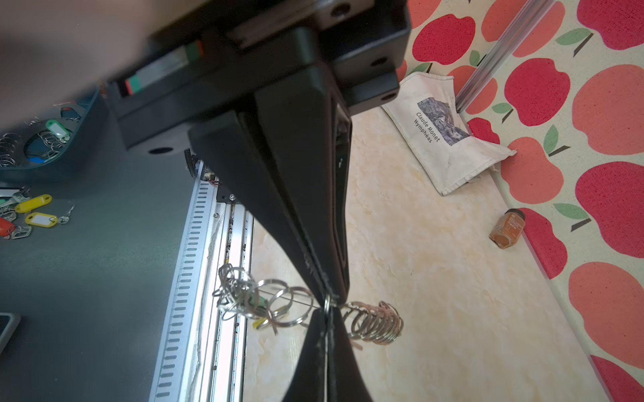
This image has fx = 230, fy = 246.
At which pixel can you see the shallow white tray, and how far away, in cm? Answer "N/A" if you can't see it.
N/A

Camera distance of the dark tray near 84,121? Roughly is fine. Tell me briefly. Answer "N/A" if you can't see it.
Estimated at 46 cm.

